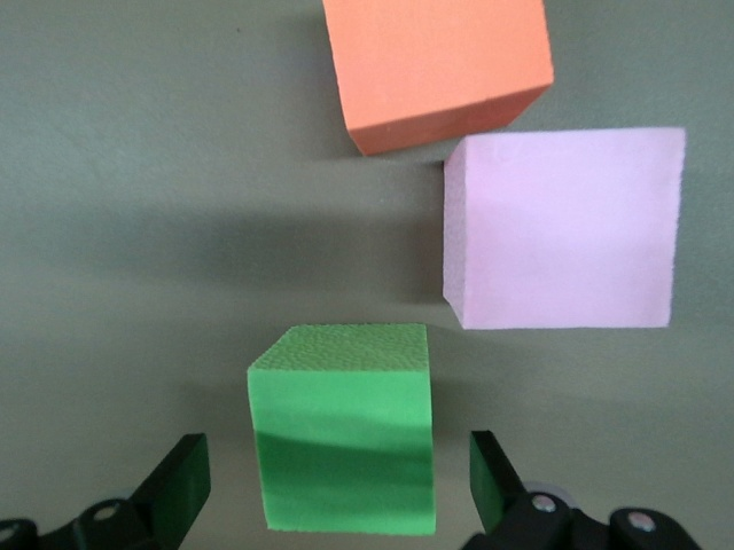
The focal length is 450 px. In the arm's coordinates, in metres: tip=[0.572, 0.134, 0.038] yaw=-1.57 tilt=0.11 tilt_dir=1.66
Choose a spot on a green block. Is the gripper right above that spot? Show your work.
Green block: at (344, 442)
Where the gripper would land: (340, 438)
Error right in the image: about 0.006 m
Error up in the image: about 0.010 m
Image right, in the arm's axes = (cos(yaw), sin(yaw)) = (cos(-1.57), sin(-1.57)) = (0.001, -1.000)
Image up, in the arm's axes = (-sin(yaw), cos(yaw)) = (1.000, 0.001)
Move = error right * image right + error up * image up = 0.006 * (0.001, -1.000) + 0.010 * (1.000, 0.001) = (0.010, -0.006) m
Goal = tip + move = (0.572, 0.134) + (0.010, -0.006) = (0.582, 0.128) m
Length of the move = sqrt(0.010^2 + (-0.006)^2) = 0.012 m
Lined up (within 0.02 m)? 0.012 < 0.02, so yes
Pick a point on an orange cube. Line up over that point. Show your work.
Orange cube: at (435, 64)
Where the gripper would land: (340, 438)
Error right in the image: about 0.033 m
Error up in the image: about 0.125 m
Image right, in the arm's axes = (cos(yaw), sin(yaw)) = (cos(-1.57), sin(-1.57)) = (0.001, -1.000)
Image up, in the arm's axes = (-sin(yaw), cos(yaw)) = (1.000, 0.001)
Move = error right * image right + error up * image up = 0.033 * (0.001, -1.000) + 0.125 * (1.000, 0.001) = (0.125, -0.033) m
Goal = tip + move = (0.572, 0.134) + (0.125, -0.033) = (0.697, 0.101) m
Length of the move = sqrt(0.125^2 + (-0.033)^2) = 0.129 m
Already lined up (within 0.02 m)? 0.129 >= 0.02, so no
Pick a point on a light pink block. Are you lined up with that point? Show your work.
Light pink block: at (562, 229)
Where the gripper would land: (340, 438)
Error right in the image: about 0.071 m
Error up in the image: about 0.077 m
Image right, in the arm's axes = (cos(yaw), sin(yaw)) = (cos(-1.57), sin(-1.57)) = (0.001, -1.000)
Image up, in the arm's axes = (-sin(yaw), cos(yaw)) = (1.000, 0.001)
Move = error right * image right + error up * image up = 0.071 * (0.001, -1.000) + 0.077 * (1.000, 0.001) = (0.077, -0.071) m
Goal = tip + move = (0.572, 0.134) + (0.077, -0.071) = (0.649, 0.063) m
Length of the move = sqrt(0.077^2 + (-0.071)^2) = 0.105 m
Lined up (within 0.02 m)? 0.105 >= 0.02, so no
